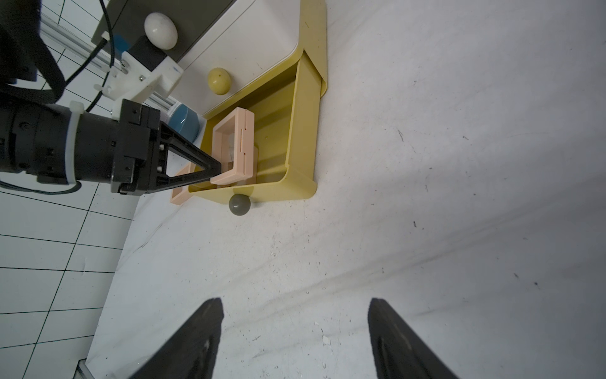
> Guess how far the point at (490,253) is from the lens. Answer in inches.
approximately 6.0 in
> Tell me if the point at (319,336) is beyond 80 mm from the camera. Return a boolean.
true
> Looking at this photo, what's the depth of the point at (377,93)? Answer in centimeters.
approximately 25.1 cm
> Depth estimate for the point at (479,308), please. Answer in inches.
approximately 5.8 in
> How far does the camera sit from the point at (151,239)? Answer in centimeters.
approximately 49.1 cm
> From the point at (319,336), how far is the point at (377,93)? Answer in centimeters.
approximately 25.3 cm
